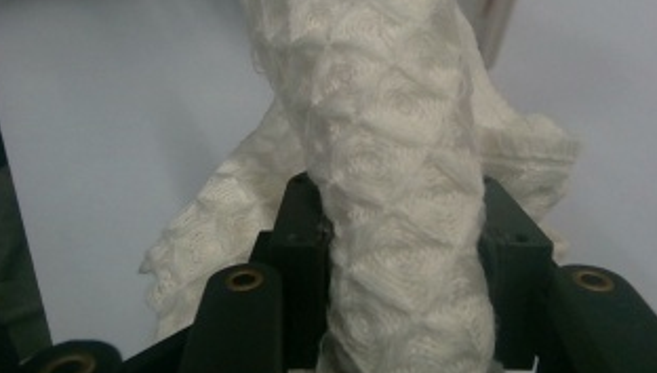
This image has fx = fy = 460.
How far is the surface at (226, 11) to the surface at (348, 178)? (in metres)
0.264 m
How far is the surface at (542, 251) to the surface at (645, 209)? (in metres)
0.177 m
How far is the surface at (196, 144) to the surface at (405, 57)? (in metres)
0.191 m
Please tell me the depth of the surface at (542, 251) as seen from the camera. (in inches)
2.9 in
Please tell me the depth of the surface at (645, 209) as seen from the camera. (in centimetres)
20.8 cm
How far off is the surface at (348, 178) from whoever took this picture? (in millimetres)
76 mm
